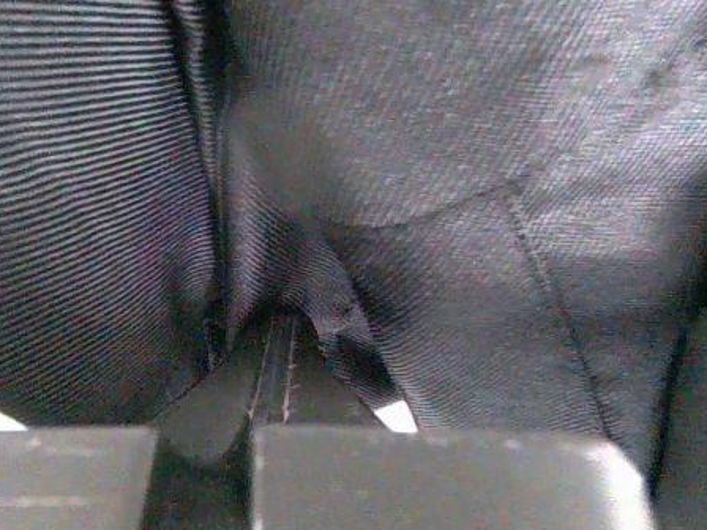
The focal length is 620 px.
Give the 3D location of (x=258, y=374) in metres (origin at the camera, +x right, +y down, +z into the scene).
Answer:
(-0.016, 0.018, 0.101)

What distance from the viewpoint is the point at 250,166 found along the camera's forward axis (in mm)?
139

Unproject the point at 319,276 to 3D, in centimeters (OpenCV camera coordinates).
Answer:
(-0.8, 0.3, 14.7)

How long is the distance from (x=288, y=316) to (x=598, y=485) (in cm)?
10.8

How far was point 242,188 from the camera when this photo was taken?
5.55 inches

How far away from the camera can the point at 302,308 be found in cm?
14.5

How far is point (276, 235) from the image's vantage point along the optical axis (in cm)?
14.6

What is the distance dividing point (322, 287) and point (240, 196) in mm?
29

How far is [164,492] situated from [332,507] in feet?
0.055

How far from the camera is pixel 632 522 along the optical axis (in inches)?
1.26

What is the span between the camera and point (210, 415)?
0.083 m

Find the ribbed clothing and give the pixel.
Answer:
[445,79]

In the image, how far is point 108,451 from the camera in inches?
1.38

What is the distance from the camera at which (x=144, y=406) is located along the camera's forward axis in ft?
0.488
